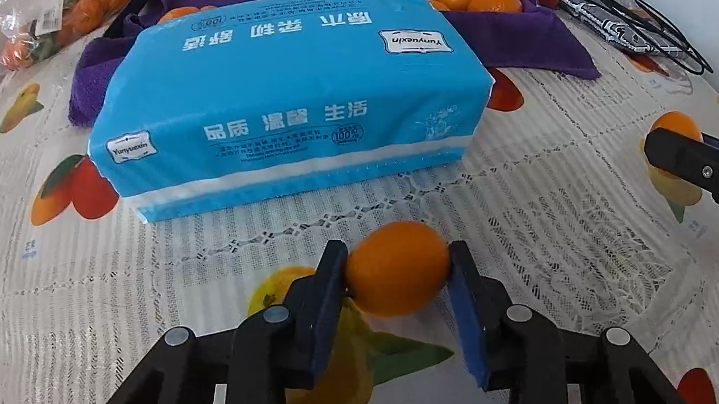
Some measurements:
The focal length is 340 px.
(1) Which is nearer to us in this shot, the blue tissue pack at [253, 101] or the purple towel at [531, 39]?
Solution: The blue tissue pack
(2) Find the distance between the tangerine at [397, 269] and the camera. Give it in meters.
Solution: 0.097 m
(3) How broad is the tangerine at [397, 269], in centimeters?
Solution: 3.4 cm
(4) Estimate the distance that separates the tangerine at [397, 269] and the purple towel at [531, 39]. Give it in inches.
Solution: 7.6 in
